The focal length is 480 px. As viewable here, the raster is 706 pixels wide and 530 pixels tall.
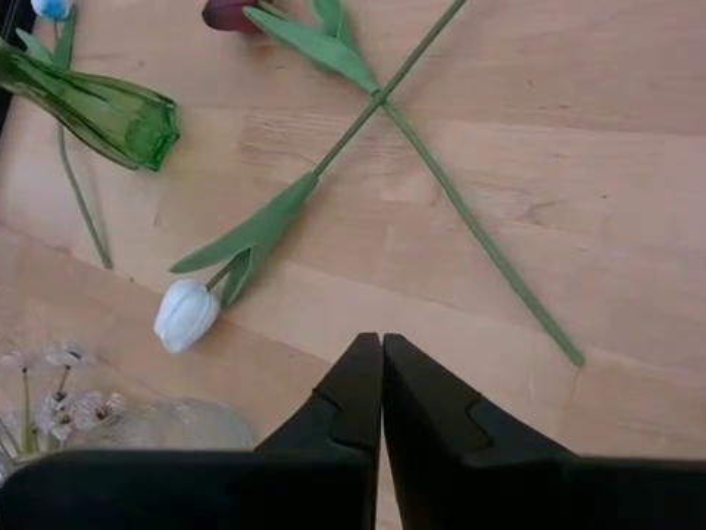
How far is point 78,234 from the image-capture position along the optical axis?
0.406 m

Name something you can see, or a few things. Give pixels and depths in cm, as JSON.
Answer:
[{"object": "white tulip", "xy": [184, 314], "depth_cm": 28.4}]

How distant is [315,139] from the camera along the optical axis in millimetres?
294

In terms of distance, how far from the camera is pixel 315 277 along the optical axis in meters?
0.276

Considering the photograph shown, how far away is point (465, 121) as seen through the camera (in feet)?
0.811

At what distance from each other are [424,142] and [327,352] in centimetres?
12.6

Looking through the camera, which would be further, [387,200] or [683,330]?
[387,200]

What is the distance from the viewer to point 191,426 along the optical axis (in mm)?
258

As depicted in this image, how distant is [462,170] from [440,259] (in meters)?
0.047

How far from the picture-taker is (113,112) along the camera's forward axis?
0.324 metres

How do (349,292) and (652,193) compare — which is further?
(349,292)

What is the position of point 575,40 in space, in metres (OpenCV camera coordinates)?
(0.105, -0.106, 0.227)

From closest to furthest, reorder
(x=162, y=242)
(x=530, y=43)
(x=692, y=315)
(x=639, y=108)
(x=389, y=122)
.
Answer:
(x=692, y=315) → (x=639, y=108) → (x=530, y=43) → (x=389, y=122) → (x=162, y=242)

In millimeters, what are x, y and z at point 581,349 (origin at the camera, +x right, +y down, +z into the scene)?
(97, 36, 203)

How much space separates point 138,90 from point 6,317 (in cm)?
27.6

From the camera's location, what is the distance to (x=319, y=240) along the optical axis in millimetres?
279

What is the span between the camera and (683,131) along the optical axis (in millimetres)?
199
